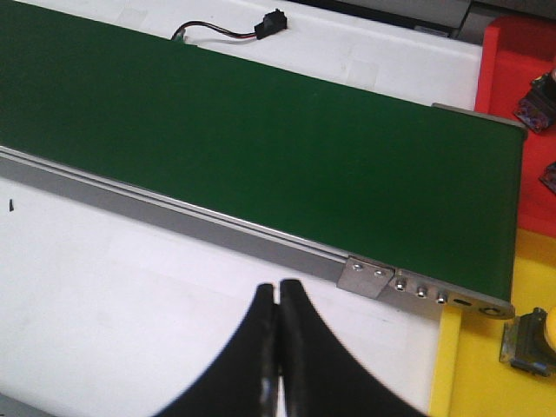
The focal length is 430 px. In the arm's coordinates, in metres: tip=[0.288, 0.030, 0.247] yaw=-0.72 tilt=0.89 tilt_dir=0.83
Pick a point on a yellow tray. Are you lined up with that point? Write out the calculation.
Yellow tray: pixel (473, 386)
Where the gripper would land if it went straight down: (279, 391)
Error right in the picture ≈ 0.147 m
Error up in the picture ≈ 0.010 m
Picture right, in the arm's axes = (cos(yaw), sin(yaw)) = (cos(-0.72), sin(-0.72)) = (0.752, -0.659)
Picture up, in the arm's axes = (-sin(yaw), cos(yaw)) = (0.659, 0.752)
Move = error right * picture right + error up * picture up = 0.147 * (0.752, -0.659) + 0.010 * (0.659, 0.752) = (0.117, -0.089) m
New position = tip + move = (0.288, 0.030) + (0.117, -0.089) = (0.405, -0.059) m
Length of the move = sqrt(0.117^2 + (-0.089)^2) = 0.147 m
Lined up (within 0.02 m)? 0.147 >= 0.02, so no
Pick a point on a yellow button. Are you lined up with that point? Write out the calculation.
Yellow button: pixel (551, 319)
Where the gripper would land if it went straight down: (279, 391)
Error right in the picture ≈ 0.173 m
Error up in the picture ≈ 0.040 m
Picture right, in the arm's axes = (cos(yaw), sin(yaw)) = (cos(-0.72), sin(-0.72)) = (0.752, -0.659)
Picture up, in the arm's axes = (-sin(yaw), cos(yaw)) = (0.659, 0.752)
Move = error right * picture right + error up * picture up = 0.173 * (0.752, -0.659) + 0.040 * (0.659, 0.752) = (0.156, -0.084) m
New position = tip + move = (0.288, 0.030) + (0.156, -0.084) = (0.444, -0.054) m
Length of the move = sqrt(0.156^2 + (-0.084)^2) = 0.177 m
Lined up (within 0.02 m)? 0.177 >= 0.02, so no
